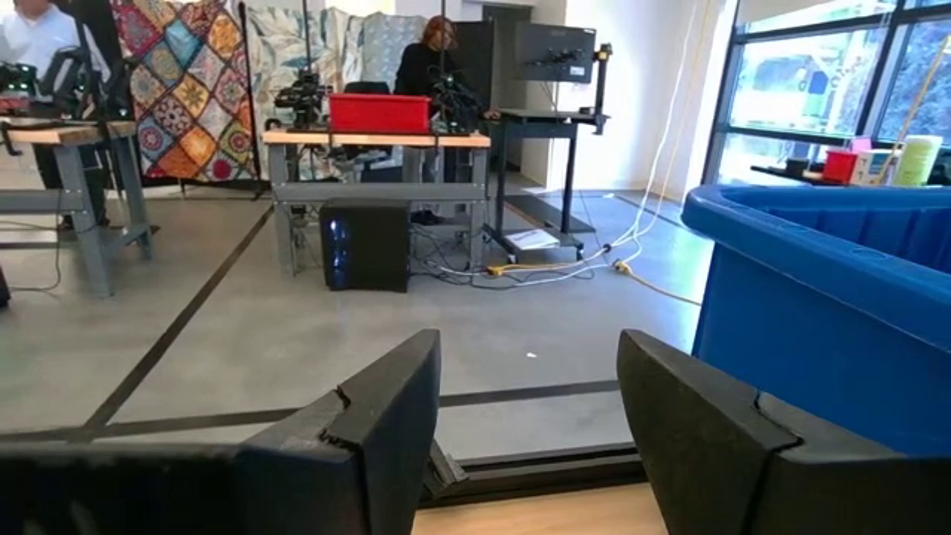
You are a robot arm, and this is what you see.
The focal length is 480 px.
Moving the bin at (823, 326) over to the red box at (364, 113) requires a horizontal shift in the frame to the left.
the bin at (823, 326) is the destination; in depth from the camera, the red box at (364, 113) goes closer
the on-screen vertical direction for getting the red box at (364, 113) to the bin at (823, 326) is down
